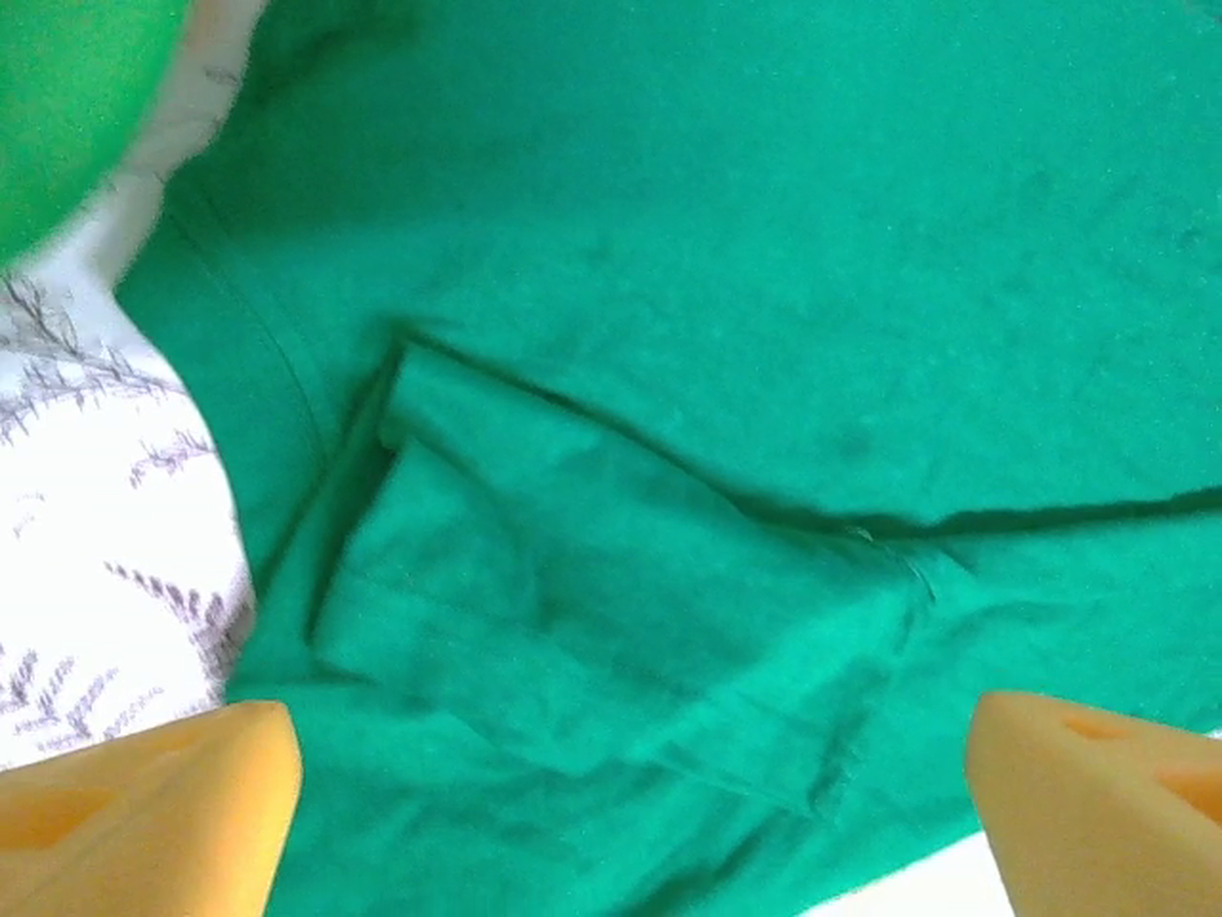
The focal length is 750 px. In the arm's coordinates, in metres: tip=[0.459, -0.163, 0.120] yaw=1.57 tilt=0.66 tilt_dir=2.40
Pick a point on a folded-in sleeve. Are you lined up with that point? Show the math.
Folded-in sleeve: pixel (573, 612)
Going straight down, the gripper lands at: (454, 616)
Offset right in the image ≈ 0.030 m
Offset up in the image ≈ -0.003 m
Image right, in the arm's axes = (cos(yaw), sin(yaw)) = (cos(1.57), sin(1.57)) = (0.001, 1.000)
Image up, in the arm's axes = (-sin(yaw), cos(yaw)) = (-1.000, 0.001)
Move = offset right · image right + offset up · image up = 0.030 · (0.001, 1.000) + (-0.003) · (-1.000, 0.001) = (0.003, 0.030) m
Goal = tip + move = (0.459, -0.163) + (0.003, 0.030) = (0.462, -0.133) m
Distance to move = √(0.003² + 0.030²) = 0.030 m
Lined up (within 0.02 m)? 0.030 ≥ 0.02, so no
